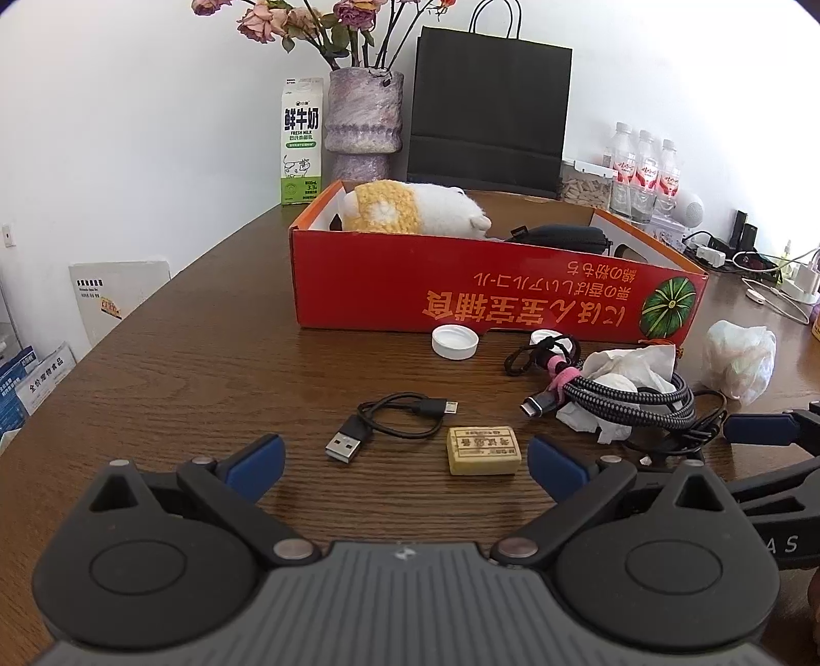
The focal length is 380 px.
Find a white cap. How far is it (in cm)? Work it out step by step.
Position in the image: (455, 342)
Opposite edges: (431, 336), (476, 348)
Size in pixels = √((476 − 431)² + (348 − 336)²) = 47 px
Physical size ≈ 3.0 cm
Depth = focal length × physical size ÷ size in pixels = 380 × 3.0 ÷ 47 = 24.3 cm
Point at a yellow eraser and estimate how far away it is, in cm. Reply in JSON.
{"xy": [483, 451], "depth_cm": 16.3}
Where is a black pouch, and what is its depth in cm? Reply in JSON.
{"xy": [559, 237], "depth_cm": 26.8}
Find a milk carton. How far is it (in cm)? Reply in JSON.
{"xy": [303, 141], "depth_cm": 57.3}
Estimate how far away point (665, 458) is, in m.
0.164
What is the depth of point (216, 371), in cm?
21.6
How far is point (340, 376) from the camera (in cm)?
22.3
